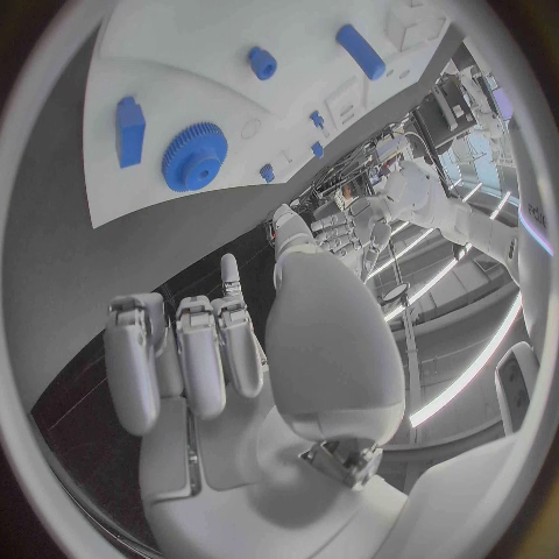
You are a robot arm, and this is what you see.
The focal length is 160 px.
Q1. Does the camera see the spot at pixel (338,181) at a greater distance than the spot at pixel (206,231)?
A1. Yes

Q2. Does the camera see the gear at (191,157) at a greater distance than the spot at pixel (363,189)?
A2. No

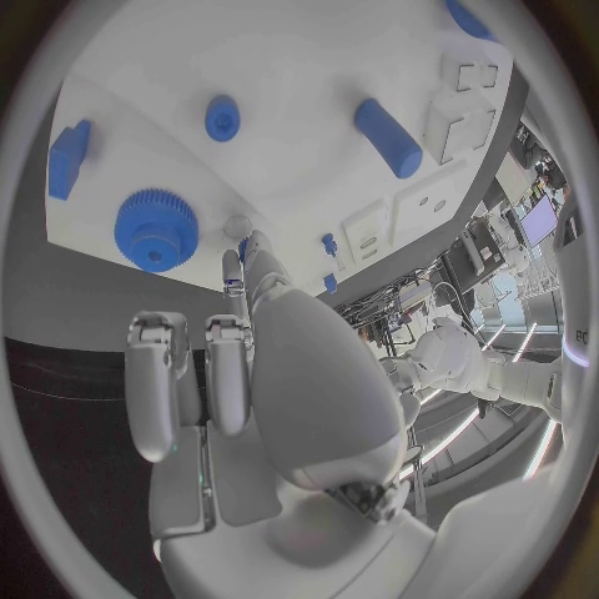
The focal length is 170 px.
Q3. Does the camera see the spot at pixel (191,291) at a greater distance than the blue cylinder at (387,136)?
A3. Yes

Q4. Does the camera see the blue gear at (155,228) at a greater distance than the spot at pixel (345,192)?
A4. No

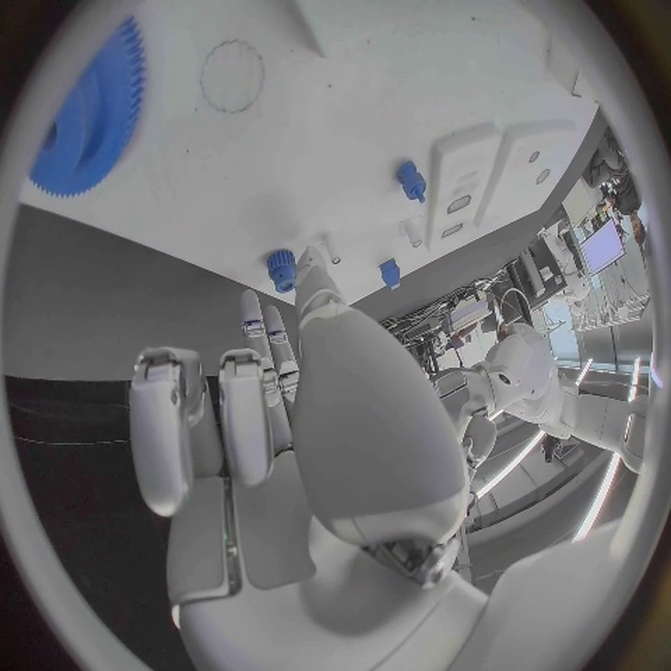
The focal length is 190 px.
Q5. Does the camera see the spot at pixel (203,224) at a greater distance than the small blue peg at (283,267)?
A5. No

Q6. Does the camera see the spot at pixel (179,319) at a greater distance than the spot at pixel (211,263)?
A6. Yes

